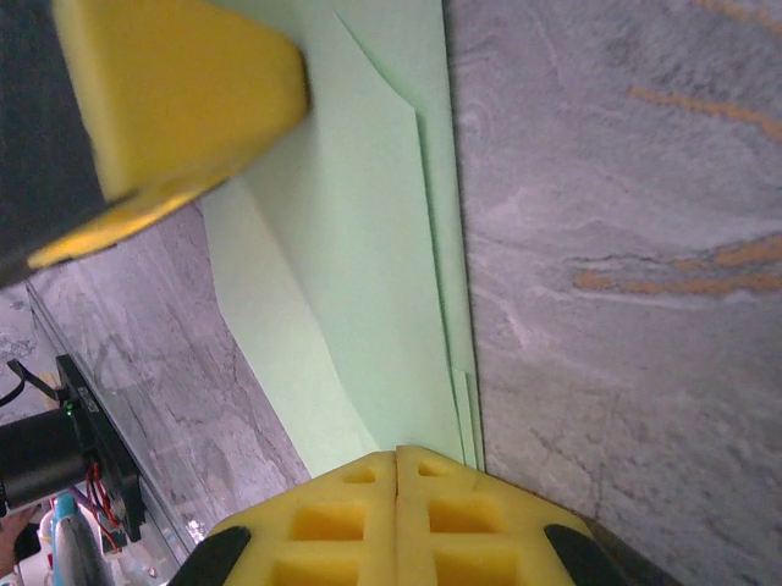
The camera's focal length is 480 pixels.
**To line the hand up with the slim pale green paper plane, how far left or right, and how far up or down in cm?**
The in-plane displacement between the gripper axis and the slim pale green paper plane amounts to 1.2 cm to the left and 4.0 cm up.

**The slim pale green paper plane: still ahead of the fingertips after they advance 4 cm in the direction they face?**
No

